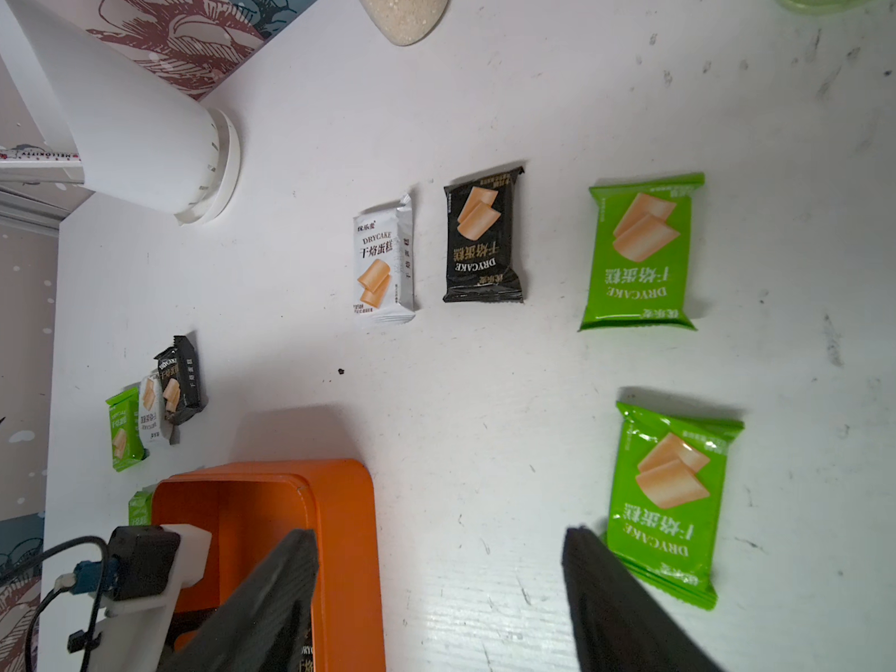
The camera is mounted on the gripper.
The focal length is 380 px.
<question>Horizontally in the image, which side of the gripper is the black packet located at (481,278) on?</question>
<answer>right</answer>
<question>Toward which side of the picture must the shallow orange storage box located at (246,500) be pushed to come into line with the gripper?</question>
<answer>right</answer>
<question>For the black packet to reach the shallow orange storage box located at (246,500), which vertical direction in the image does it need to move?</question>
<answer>down</answer>
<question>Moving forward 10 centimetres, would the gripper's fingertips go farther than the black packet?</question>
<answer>no</answer>
